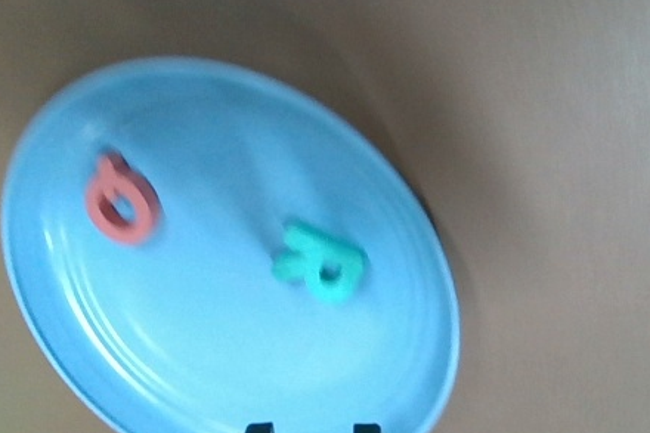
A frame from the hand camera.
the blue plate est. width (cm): 19.0
